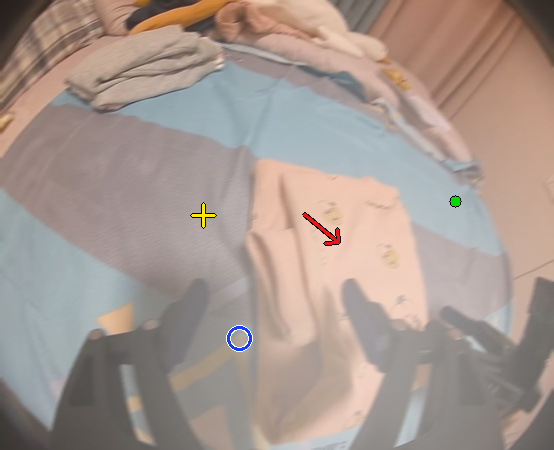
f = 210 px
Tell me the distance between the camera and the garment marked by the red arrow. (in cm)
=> 16.6 centimeters
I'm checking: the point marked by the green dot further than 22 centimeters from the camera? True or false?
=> true
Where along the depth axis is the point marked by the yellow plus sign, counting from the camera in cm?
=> 16.6 centimeters
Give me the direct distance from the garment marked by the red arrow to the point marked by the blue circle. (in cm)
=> 10.5 centimeters
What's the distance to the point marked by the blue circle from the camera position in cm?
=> 12.9 centimeters
